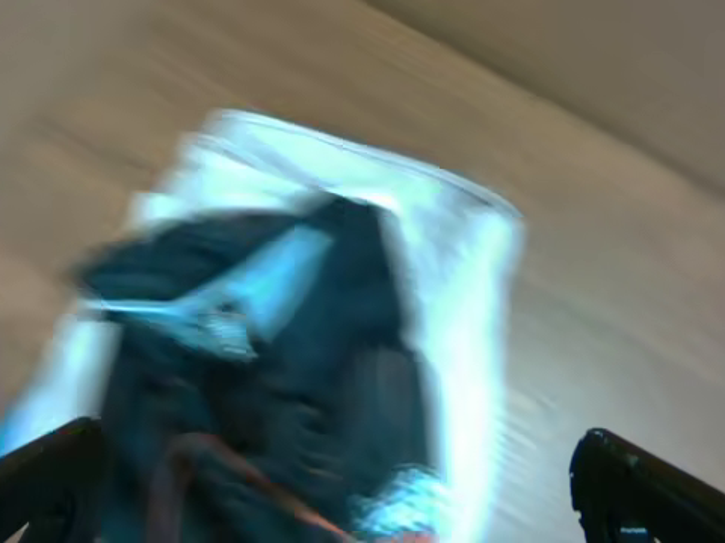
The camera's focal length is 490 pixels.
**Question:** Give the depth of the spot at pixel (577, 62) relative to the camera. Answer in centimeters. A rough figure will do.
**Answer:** The spot at pixel (577, 62) sits about 41cm away.

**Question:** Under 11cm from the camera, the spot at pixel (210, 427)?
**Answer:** no

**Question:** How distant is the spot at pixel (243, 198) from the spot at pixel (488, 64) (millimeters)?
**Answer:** About 266mm.

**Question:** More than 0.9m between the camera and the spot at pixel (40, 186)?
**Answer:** no

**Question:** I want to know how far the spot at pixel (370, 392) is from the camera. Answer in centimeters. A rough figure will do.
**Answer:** 26cm from the camera.

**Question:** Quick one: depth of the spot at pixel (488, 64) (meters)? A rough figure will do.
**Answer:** It's about 0.46m away.

